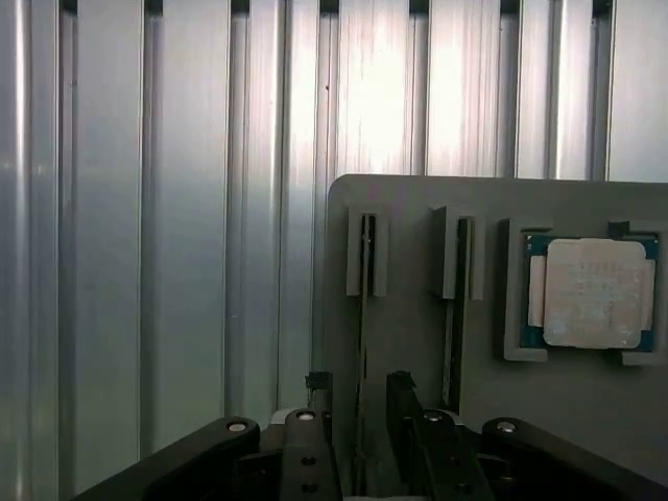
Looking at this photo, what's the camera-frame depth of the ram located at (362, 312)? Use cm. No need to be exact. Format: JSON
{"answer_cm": 16}
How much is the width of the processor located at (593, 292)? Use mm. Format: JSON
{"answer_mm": 50}
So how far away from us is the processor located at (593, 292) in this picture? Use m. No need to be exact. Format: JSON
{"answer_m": 0.16}
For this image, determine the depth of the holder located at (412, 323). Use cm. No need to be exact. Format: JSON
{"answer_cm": 18}
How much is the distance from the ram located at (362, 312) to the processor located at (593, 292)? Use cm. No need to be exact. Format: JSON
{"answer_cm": 9}
